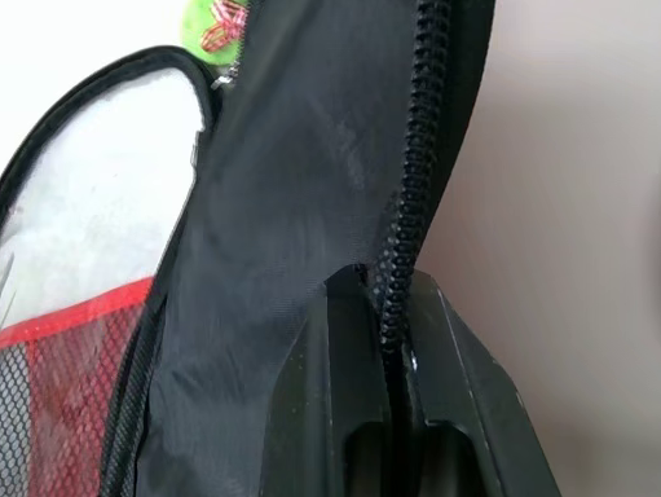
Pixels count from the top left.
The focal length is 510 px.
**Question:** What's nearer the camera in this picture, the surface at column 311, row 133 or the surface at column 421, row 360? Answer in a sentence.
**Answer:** I'd say the surface at column 421, row 360.

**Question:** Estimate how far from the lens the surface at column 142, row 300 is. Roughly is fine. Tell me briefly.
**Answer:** 20 centimeters, roughly.

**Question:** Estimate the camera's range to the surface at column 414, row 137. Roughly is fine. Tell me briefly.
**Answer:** Around 7 centimeters.

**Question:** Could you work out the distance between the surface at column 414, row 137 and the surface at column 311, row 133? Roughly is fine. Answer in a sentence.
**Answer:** It's about 5 centimeters.

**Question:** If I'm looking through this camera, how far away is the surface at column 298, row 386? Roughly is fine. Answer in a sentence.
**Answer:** It's about 7 centimeters away.

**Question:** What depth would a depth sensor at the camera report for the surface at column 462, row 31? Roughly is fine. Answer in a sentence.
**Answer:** Its depth is about 7 centimeters.

